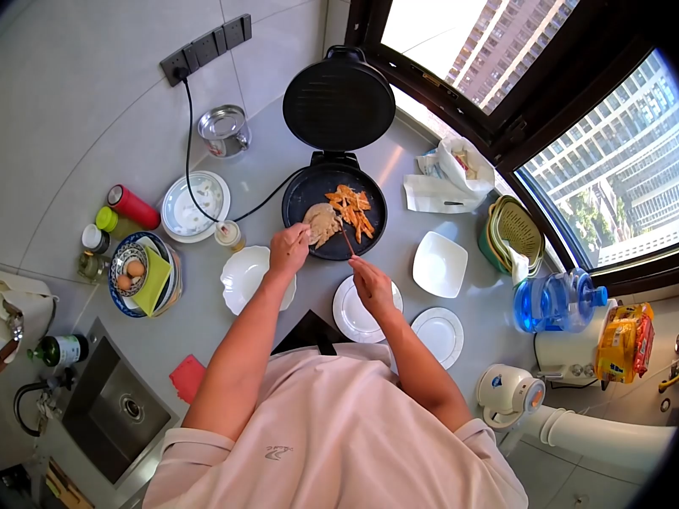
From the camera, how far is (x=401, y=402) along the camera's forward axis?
36.2cm

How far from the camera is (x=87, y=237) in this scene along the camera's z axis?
1.357ft

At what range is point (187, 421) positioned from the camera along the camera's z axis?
238 millimetres

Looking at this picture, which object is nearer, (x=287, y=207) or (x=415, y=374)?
(x=415, y=374)

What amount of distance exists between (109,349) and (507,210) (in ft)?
4.620

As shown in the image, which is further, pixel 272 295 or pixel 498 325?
pixel 498 325

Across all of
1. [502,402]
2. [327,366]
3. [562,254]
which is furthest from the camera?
[562,254]

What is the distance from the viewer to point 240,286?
23.72 inches

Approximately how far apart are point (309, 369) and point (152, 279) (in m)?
0.433

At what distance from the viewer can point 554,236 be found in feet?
2.002

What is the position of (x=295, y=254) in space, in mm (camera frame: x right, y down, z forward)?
(-88, 0, 519)

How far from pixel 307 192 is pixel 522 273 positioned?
65.1cm

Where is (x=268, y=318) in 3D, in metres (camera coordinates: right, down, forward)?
(-0.120, 0.111, 0.427)

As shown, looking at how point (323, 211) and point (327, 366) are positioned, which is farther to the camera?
point (323, 211)

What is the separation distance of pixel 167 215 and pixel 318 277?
47.2 centimetres

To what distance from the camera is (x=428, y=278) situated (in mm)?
689

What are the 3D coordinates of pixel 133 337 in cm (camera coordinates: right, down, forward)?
(-58.8, 24.2, 54.7)

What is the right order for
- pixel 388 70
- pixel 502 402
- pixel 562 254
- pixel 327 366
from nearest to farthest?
1. pixel 327 366
2. pixel 502 402
3. pixel 562 254
4. pixel 388 70

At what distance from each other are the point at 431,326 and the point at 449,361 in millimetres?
126

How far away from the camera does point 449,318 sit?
2.317 feet

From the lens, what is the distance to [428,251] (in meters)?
0.690

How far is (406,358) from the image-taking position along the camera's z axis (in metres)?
0.477

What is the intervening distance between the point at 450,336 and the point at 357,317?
29.4cm
